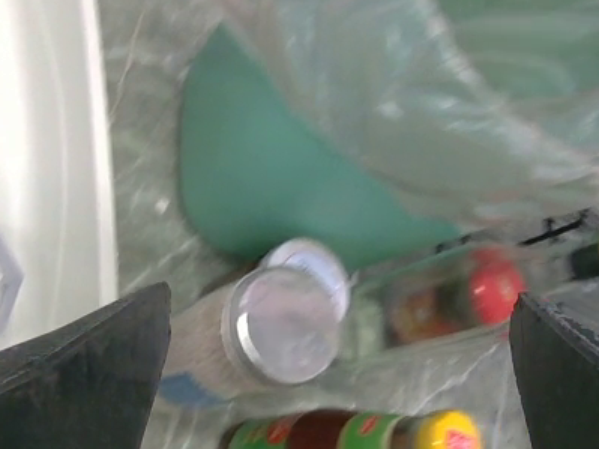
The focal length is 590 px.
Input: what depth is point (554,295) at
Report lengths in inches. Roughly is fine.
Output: 12
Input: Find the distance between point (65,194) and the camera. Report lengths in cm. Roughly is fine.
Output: 35
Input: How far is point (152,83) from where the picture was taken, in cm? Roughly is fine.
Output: 46
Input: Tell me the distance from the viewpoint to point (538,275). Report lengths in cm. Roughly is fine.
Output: 32
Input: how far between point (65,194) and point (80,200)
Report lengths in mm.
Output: 20
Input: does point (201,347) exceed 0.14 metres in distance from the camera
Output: Yes
